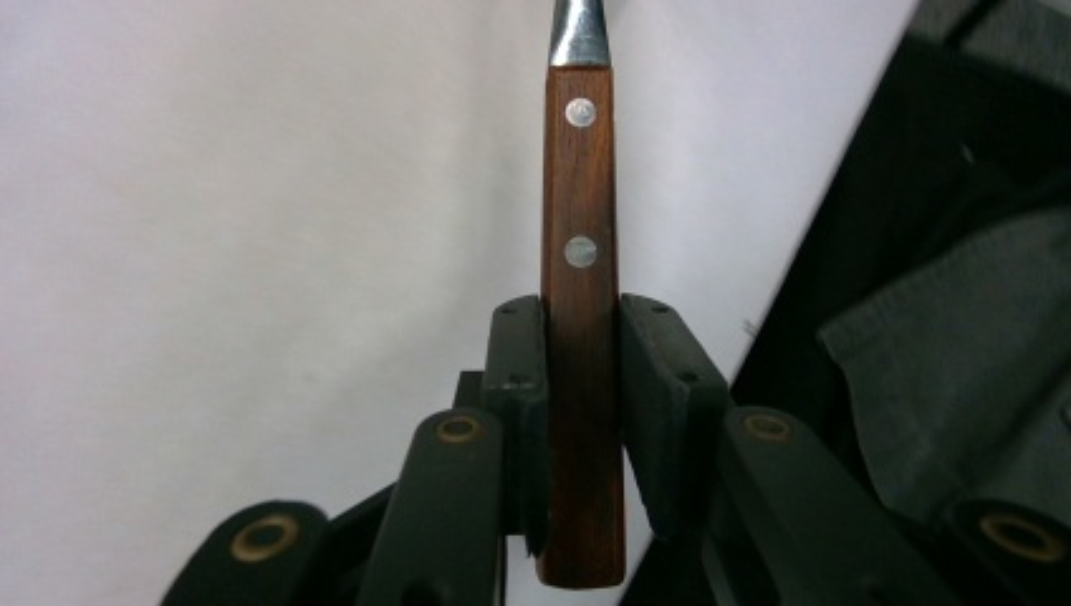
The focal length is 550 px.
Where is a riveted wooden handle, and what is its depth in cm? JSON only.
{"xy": [582, 561], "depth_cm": 8.5}
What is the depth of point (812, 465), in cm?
6.2
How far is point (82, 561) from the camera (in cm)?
12.3
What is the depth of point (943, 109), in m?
0.30
